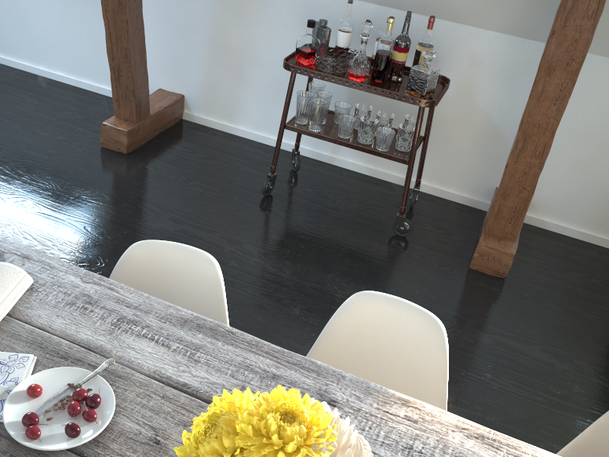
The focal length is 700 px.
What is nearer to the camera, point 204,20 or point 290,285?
point 290,285

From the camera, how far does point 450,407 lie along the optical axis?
2583 mm

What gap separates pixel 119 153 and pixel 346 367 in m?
2.44

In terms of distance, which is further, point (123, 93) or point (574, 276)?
point (123, 93)

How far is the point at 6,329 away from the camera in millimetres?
1483

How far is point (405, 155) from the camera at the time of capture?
3.38 m

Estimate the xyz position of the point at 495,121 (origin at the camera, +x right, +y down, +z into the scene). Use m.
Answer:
(0.98, -0.55, 3.63)

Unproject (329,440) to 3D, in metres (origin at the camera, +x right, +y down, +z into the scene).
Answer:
(0.03, 0.28, 0.94)

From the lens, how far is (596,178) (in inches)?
141

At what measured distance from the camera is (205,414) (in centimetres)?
104

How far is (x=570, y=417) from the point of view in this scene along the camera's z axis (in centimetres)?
264

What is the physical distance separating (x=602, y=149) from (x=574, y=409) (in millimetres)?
1430

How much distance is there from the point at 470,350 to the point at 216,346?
160 centimetres

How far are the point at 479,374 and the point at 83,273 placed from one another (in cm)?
169

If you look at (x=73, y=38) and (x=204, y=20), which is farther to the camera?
(x=73, y=38)

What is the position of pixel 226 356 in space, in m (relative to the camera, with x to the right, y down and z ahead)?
(-0.17, 0.28, 1.52)

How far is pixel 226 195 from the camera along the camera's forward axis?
3621 millimetres

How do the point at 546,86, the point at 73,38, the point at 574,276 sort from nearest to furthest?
1. the point at 546,86
2. the point at 574,276
3. the point at 73,38

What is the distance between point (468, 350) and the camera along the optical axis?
287 cm

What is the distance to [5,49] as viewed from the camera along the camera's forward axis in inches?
181

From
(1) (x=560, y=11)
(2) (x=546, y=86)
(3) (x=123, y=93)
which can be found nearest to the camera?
(1) (x=560, y=11)

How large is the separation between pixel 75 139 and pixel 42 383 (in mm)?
2788

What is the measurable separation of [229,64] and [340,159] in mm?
850
